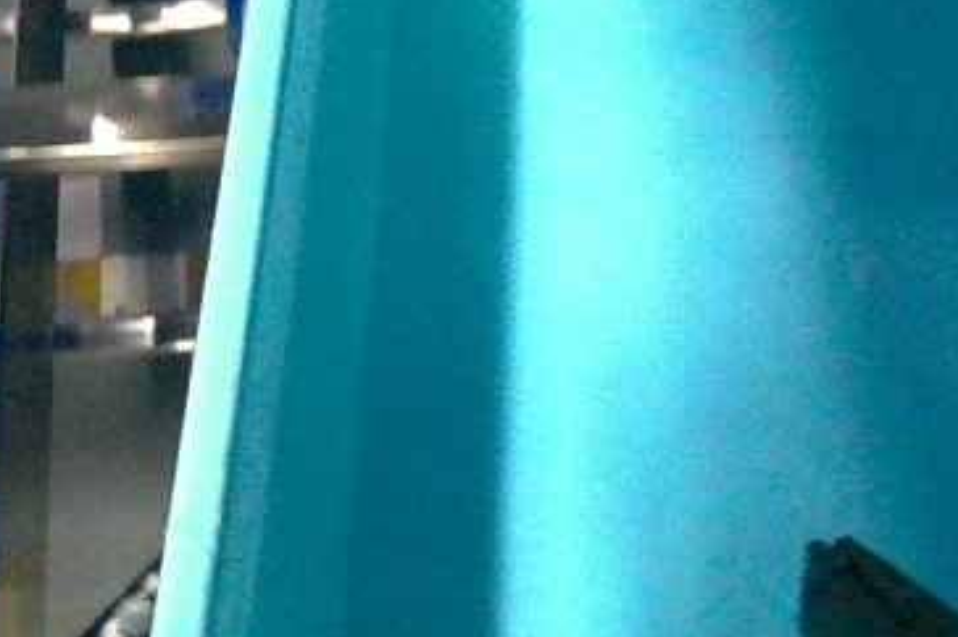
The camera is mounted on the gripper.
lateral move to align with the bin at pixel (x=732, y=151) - right: 5 centimeters
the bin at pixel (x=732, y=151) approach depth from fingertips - 12 centimeters
